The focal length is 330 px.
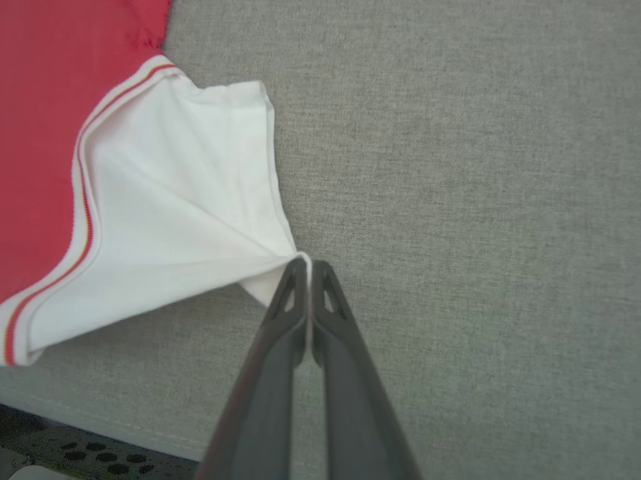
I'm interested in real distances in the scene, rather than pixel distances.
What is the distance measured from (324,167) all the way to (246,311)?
0.242ft

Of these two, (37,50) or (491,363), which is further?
(37,50)

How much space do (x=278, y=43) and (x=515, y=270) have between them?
0.502ft

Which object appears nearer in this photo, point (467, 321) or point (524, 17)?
point (467, 321)

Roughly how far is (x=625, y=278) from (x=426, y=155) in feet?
0.32

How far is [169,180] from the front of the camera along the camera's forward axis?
14.6 centimetres

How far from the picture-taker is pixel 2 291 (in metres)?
0.14

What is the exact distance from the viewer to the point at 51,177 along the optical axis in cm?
15.7

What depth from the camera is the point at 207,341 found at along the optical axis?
14.1 cm

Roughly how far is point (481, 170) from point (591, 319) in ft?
0.25

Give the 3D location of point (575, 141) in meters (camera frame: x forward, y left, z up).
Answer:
(0.149, -0.113, 0.044)

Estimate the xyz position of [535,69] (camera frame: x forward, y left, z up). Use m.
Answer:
(0.155, -0.100, 0.080)

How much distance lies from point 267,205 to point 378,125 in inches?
2.49

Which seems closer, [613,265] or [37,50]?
[613,265]

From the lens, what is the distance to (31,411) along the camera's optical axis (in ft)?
0.48

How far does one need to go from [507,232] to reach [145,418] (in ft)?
0.59

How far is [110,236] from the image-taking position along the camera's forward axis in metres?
0.14

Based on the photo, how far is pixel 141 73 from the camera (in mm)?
158

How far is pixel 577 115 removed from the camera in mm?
151

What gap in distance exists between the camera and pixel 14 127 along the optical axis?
164 millimetres

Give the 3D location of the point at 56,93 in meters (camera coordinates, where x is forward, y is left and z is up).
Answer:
(0.165, 0.145, 0.081)
